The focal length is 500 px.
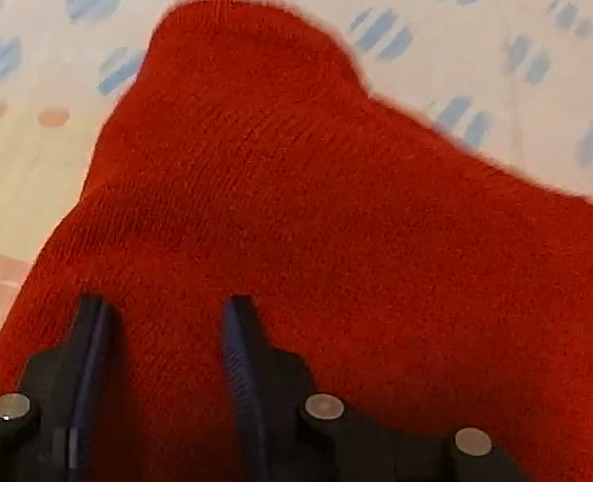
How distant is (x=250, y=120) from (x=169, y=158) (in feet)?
0.084

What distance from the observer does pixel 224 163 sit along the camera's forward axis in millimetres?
130

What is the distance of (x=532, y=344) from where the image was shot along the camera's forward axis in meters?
0.122

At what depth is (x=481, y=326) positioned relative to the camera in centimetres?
12.2

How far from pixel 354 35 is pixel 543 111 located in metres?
0.093

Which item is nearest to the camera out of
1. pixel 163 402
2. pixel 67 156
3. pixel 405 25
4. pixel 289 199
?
pixel 163 402

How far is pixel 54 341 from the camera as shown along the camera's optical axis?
105 millimetres

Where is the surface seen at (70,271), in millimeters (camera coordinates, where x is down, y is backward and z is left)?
(8, -114, 54)

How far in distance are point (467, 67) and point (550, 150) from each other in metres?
0.053

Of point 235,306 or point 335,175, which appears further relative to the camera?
point 335,175

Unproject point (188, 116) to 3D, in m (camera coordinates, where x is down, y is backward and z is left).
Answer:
(-0.036, -0.140, 0.031)

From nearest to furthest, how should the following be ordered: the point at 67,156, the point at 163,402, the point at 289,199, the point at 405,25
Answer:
the point at 163,402 → the point at 289,199 → the point at 67,156 → the point at 405,25

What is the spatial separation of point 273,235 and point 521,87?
0.151 metres

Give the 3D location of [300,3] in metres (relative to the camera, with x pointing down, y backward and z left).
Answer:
(-0.112, -0.224, -0.006)

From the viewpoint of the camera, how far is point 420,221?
134 mm

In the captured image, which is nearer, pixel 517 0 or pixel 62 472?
pixel 62 472

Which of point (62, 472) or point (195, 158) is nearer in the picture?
point (62, 472)

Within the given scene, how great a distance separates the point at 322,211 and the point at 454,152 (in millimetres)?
54

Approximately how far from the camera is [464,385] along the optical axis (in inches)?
4.51

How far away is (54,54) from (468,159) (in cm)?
18.7

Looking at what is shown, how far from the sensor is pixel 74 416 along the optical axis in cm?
7.3

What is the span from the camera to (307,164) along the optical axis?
134 mm

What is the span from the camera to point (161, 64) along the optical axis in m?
0.160
